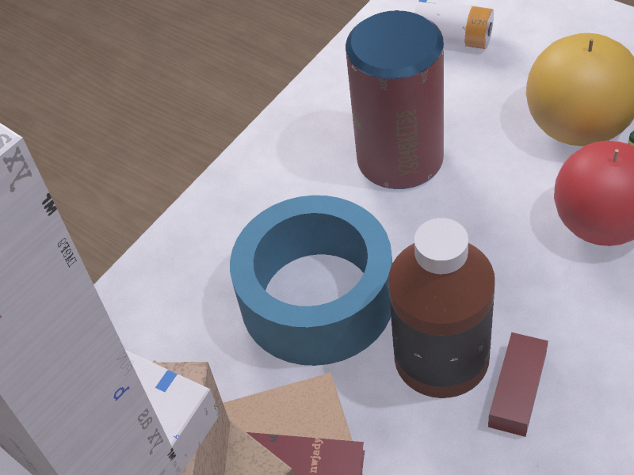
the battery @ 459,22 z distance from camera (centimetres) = 82.3
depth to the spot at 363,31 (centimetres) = 68.9
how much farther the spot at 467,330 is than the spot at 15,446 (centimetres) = 22.3
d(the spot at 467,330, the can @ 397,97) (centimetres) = 17.5
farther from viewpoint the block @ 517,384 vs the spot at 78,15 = spot at 78,15
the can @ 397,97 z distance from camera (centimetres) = 67.9
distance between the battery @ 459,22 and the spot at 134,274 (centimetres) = 33.0
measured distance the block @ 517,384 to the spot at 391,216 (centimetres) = 17.0
